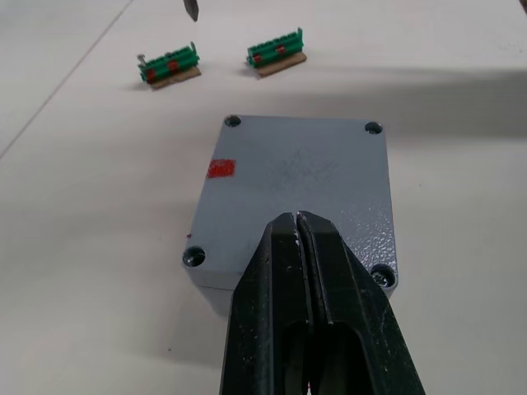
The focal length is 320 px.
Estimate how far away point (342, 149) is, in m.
0.128
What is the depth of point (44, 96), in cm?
23.6
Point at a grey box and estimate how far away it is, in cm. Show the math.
Pixel: (323, 168)
Edge pixels: (199, 202), (391, 203)
Size in pixels = sqrt((391 - 199)^2 + (203 - 202)^2) = 192 px
Real size ≈ 6.8 cm
Depth = focal length * real size / size in pixels = 320 * 6.8 / 192 = 11.3 cm
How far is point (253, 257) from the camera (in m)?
0.073
